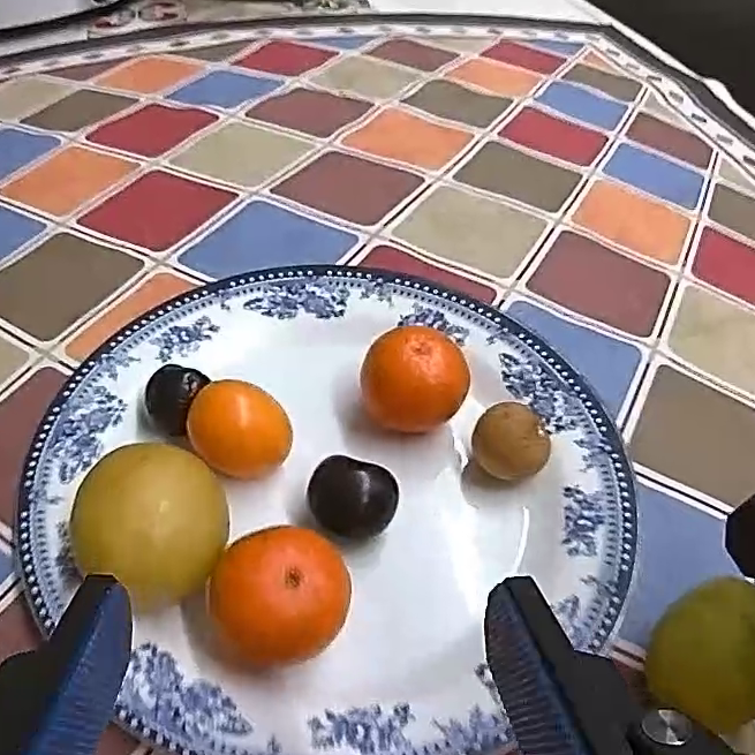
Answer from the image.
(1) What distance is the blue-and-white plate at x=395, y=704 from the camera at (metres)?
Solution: 0.192 metres
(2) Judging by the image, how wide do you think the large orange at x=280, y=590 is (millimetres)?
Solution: 40 millimetres
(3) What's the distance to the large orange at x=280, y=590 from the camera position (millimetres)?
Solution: 188 millimetres
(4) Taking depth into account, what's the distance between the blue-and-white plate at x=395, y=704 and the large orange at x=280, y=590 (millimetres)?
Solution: 49 millimetres
